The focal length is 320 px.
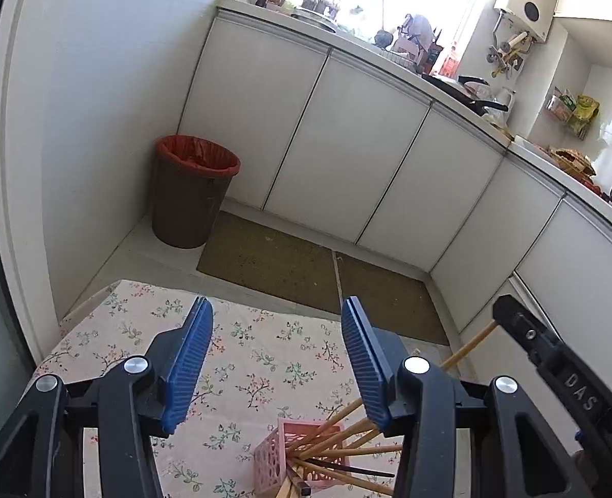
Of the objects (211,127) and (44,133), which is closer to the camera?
(44,133)

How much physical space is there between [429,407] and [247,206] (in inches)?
46.26

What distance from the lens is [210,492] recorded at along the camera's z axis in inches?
10.58

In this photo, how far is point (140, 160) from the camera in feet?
2.56

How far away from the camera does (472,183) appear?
3.716 feet

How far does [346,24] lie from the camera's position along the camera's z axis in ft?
4.22

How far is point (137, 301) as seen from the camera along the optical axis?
1.425 ft

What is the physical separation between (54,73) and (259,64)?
0.73 m

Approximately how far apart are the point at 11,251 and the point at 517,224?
4.146ft

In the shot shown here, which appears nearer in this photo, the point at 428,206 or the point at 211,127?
the point at 211,127

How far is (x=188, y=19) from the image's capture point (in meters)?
0.62

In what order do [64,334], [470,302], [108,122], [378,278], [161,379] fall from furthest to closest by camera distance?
[378,278], [470,302], [108,122], [64,334], [161,379]

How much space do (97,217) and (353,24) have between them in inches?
57.17

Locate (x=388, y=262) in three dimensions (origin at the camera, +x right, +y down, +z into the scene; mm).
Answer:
(365, 63, 1367)

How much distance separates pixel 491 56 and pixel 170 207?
1.75 meters

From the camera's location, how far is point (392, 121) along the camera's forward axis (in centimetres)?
100.1

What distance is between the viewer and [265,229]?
4.085 feet

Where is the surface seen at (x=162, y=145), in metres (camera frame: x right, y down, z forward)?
(-0.414, -0.300, 0.814)

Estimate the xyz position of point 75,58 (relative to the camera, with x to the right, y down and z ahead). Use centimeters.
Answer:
(-33.5, -27.7, 30.5)

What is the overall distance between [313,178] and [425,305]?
0.72m

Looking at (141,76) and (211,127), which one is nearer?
(141,76)

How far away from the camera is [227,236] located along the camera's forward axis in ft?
3.66

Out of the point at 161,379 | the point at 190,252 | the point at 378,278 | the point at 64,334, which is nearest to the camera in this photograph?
the point at 161,379
